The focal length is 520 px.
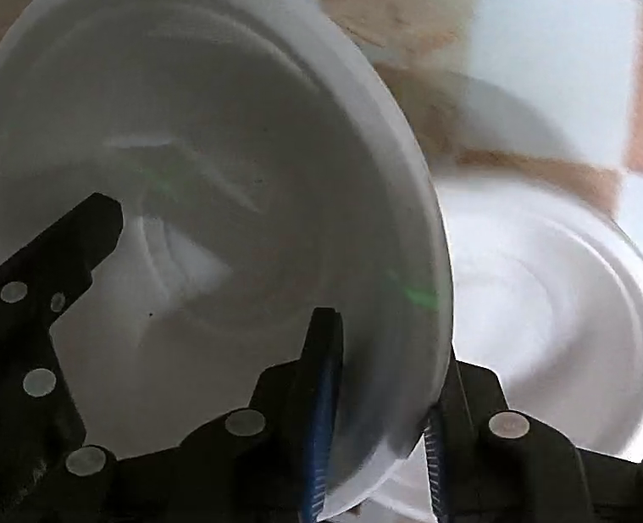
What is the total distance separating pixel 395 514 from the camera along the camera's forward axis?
23.9cm

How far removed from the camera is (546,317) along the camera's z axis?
7.37 inches

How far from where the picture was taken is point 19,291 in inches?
4.31

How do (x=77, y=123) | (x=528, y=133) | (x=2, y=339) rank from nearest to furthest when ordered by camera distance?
(x=2, y=339) < (x=77, y=123) < (x=528, y=133)

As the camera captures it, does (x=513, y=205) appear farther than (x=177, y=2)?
Yes

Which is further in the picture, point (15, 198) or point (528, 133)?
point (528, 133)

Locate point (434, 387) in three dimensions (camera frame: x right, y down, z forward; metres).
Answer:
(0.021, 0.025, 0.098)

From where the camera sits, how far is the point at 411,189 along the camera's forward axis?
90mm

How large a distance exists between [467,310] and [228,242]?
0.10 meters

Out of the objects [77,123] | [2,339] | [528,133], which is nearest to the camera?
[2,339]

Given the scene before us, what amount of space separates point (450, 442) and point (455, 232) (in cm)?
12.0

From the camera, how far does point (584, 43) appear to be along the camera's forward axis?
157 millimetres

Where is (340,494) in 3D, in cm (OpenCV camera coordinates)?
(0.3, 5.4, 11.2)

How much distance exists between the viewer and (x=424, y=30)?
17.6 centimetres

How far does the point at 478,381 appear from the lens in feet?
0.32

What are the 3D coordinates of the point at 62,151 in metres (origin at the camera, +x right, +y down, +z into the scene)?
(-0.080, -0.031, 0.143)

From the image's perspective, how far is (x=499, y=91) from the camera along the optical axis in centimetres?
17.3

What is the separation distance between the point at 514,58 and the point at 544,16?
0.064 ft

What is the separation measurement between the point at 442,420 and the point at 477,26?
0.14 metres

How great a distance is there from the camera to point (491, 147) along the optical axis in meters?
0.18

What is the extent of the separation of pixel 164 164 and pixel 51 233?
0.04 metres

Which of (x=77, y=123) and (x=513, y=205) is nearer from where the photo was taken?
(x=77, y=123)

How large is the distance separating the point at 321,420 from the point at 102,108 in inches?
4.19
